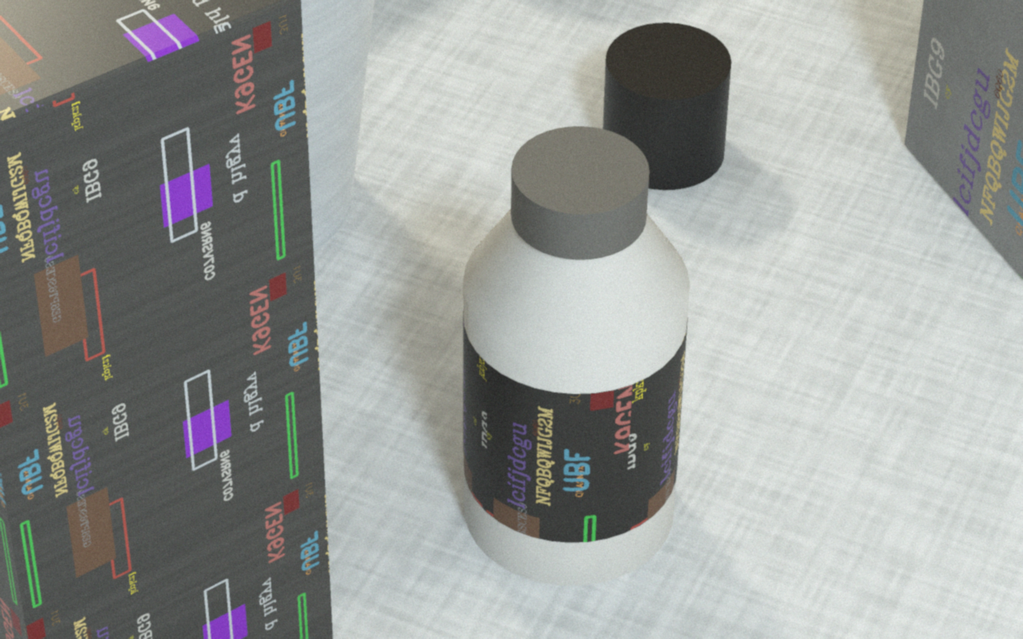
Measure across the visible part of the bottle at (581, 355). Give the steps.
True size ≈ 5.0 cm
Opposite edges: (463, 353), (684, 358)
Apparent size = √((684 - 463)² + (358 - 353)²) = 221 px
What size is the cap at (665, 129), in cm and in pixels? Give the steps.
True size ≈ 4.6 cm
Opposite edges: (663, 190), (669, 22)
Apparent size = √((669 - 663)² + (190 - 22)²) = 168 px
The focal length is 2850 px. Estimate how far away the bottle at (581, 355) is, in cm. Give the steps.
Depth = focal length × true size / apparent size = 2850 × 5.0 / 221 = 64.5 cm
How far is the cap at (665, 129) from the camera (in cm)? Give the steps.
Depth = focal length × true size / apparent size = 2850 × 4.6 / 168 = 78.0 cm
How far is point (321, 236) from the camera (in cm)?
75.9
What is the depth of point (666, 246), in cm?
63.8
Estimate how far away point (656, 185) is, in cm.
77.9
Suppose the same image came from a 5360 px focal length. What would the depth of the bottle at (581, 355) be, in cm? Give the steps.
Depth = focal length × true size / apparent size = 5360 × 5.0 / 221 = 121.3 cm
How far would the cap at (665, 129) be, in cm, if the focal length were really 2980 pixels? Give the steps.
Depth = focal length × true size / apparent size = 2980 × 4.6 / 168 = 81.6 cm
